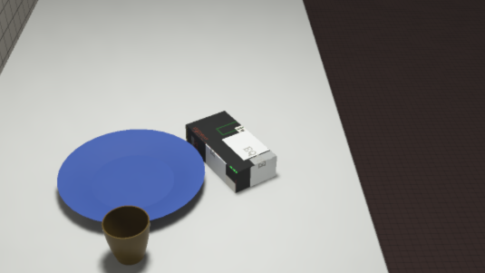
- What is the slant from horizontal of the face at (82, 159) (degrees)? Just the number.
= 22
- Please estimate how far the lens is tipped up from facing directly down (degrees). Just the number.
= 54
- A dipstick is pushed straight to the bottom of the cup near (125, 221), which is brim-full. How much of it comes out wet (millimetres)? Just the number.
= 50
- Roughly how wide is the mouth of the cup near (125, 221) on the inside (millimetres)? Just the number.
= 52
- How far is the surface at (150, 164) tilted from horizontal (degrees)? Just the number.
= 0
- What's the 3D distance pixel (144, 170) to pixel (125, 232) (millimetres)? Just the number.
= 137
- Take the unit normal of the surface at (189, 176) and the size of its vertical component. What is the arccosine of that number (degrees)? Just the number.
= 22
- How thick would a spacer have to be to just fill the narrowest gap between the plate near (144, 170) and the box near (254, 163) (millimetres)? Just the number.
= 7
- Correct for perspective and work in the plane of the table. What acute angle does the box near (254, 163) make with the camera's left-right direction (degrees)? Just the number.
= 56
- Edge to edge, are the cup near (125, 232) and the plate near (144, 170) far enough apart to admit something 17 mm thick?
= nope
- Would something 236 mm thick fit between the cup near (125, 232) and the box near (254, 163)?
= nope
